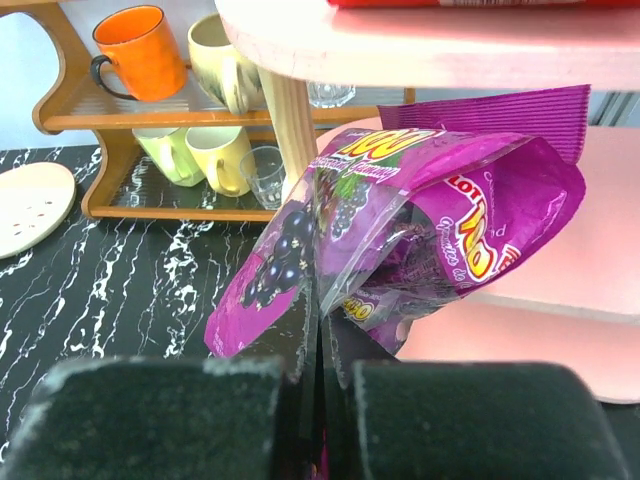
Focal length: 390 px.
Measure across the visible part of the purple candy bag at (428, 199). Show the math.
Real span: about 18.4 cm
Opposite edges: (213, 351), (588, 88)
Apparent span = sqrt((588 - 213)^2 + (351 - 88)^2) = 458 px
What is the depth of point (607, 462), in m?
0.03
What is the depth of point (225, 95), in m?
0.41
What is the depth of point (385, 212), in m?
0.11
